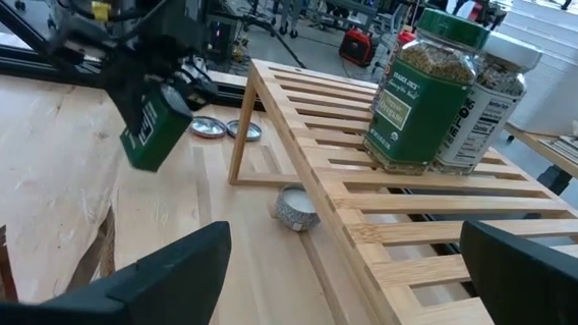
[request] distance left right from fingers to the jar seen at (431, 77)?
[1] 6.3 cm left
[2] 6.3 cm right
[reply] 2
[request] how far ahead of the gripper tips is the jar seen at (431, 77) along its axis
[1] 25.4 cm
[2] 5.9 cm
[3] 2.9 cm
[4] 12.3 cm
[reply] 4
[request] Homework: in the wrist camera image, how far above or below the gripper axis is the jar seen at (431, 77)?
[1] 4.5 cm up
[2] 4.5 cm down
[reply] 1
